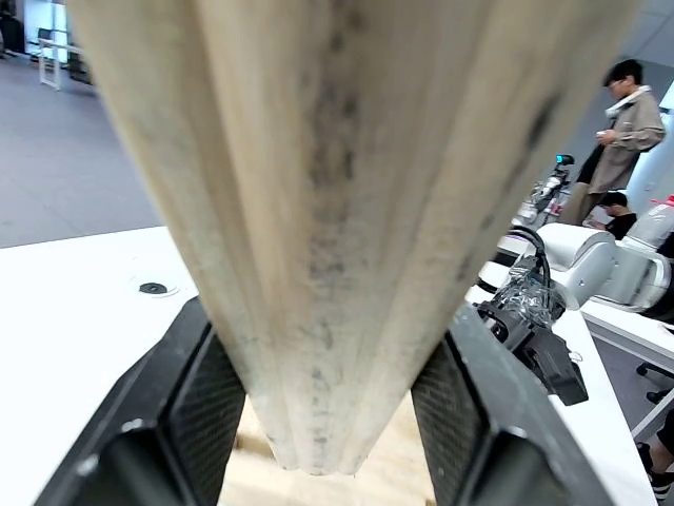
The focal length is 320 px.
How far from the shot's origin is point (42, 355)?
253 mm

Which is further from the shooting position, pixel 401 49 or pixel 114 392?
pixel 114 392

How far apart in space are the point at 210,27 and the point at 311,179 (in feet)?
0.055

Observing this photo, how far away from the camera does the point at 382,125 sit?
0.110 ft

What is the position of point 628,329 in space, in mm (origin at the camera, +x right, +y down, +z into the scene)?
(708, 146, 772)

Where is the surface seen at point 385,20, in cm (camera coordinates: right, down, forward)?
(0.4, -2.2, 2.8)

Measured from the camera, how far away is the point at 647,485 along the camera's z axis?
12.16 inches

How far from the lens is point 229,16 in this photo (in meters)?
0.029

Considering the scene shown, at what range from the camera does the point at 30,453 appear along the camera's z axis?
193 millimetres

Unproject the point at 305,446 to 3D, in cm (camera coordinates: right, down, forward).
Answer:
(-0.9, 5.1, 9.2)

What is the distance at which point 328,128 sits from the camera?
3.3 cm

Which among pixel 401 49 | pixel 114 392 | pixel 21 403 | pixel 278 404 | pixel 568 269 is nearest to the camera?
pixel 401 49

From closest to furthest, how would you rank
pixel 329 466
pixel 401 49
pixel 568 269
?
pixel 401 49 < pixel 329 466 < pixel 568 269

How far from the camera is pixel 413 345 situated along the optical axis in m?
0.060

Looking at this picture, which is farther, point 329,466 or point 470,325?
point 329,466

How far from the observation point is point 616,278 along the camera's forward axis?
0.292 metres

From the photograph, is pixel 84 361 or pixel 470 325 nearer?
pixel 470 325

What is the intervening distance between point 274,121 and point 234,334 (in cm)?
4.0

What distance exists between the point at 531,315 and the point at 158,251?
0.440 m

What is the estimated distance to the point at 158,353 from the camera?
60mm

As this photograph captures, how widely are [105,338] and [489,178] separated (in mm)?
343

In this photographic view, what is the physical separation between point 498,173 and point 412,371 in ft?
0.145
